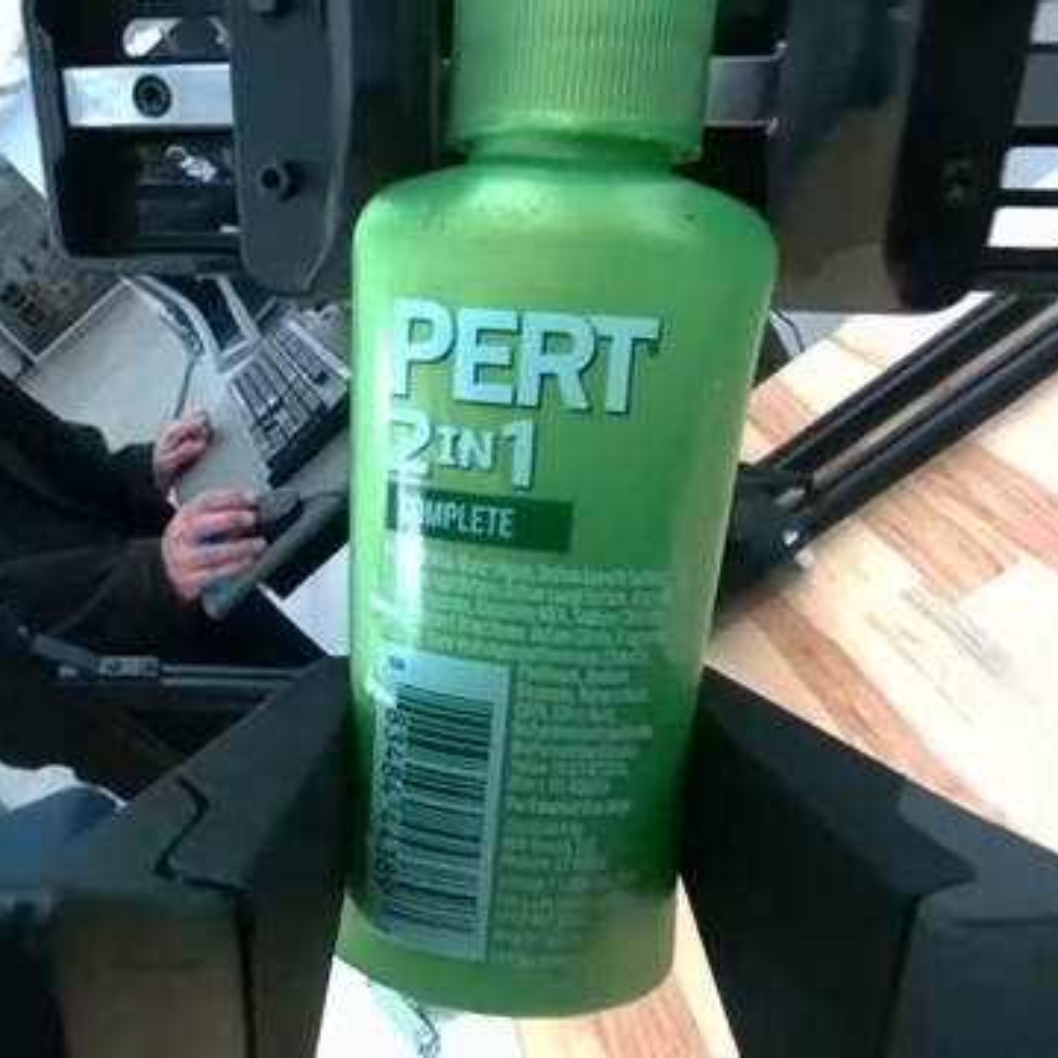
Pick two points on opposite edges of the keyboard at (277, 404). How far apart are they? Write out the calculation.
Actual span ≈ 13.2 cm
Endpoints: (248, 433), (325, 360)
Span in pixels = √((325 - 248)² + (433 - 360)²) = 106 px
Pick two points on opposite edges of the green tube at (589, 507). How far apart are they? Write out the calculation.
Actual span ≈ 3.4 cm
Endpoints: (354, 503), (727, 510)
Span in pixels = √((727 - 354)² + (510 - 503)²) = 373 px
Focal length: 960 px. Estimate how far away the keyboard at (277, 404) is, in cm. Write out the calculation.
Distance = focal length × actual span / span in pixels = 960 × 13.2 / 106 = 119.5 cm
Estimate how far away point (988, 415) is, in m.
0.575
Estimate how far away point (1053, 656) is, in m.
0.447
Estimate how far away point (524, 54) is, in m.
0.078
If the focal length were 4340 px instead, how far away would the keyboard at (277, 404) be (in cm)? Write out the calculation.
Distance = focal length × actual span / span in pixels = 4340 × 13.2 / 106 = 540.5 cm
